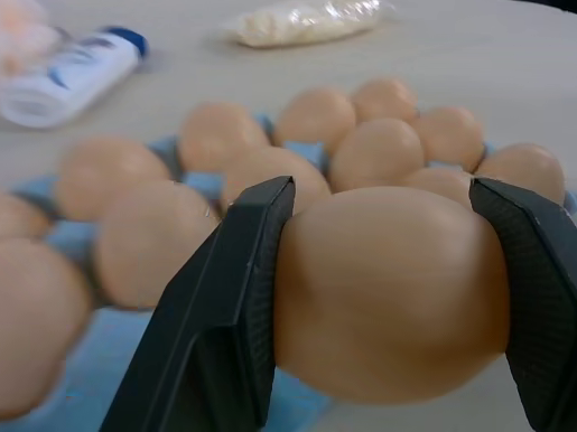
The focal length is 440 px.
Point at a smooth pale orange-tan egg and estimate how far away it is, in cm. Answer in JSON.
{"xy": [43, 297], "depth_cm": 11.8}
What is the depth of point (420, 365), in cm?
7.1
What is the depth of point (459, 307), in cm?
7.2
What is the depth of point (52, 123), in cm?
26.9
